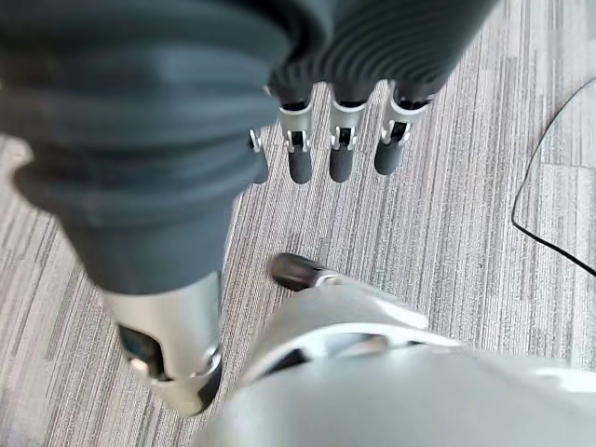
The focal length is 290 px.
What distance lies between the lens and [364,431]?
11.2cm

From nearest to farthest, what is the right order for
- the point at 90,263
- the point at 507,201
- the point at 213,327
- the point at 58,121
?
1. the point at 58,121
2. the point at 90,263
3. the point at 213,327
4. the point at 507,201

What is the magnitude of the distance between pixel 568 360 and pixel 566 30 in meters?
0.646

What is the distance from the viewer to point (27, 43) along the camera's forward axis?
0.039 m

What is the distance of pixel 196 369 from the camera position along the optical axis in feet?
0.405

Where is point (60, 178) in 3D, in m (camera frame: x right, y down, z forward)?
(-0.052, -0.014, 0.068)

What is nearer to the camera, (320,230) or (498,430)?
(498,430)

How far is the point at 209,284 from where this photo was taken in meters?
0.100

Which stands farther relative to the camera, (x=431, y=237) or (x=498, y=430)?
(x=431, y=237)

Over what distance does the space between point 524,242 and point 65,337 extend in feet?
3.255

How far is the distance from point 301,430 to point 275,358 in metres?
0.051

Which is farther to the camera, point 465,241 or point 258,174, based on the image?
point 465,241

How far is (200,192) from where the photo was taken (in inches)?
2.85

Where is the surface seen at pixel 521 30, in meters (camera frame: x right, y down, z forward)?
(0.493, -0.431, 0.599)

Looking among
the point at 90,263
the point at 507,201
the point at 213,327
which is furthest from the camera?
the point at 507,201

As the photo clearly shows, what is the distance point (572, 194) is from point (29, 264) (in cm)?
120.9

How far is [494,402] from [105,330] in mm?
753

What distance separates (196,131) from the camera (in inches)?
2.46

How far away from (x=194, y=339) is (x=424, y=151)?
2.019 ft

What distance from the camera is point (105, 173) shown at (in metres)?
0.068

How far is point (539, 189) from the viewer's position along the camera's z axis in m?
0.543

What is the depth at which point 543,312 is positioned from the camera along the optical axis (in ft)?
1.681

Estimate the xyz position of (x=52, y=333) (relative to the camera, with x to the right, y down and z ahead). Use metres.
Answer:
(-0.555, 0.230, 0.702)
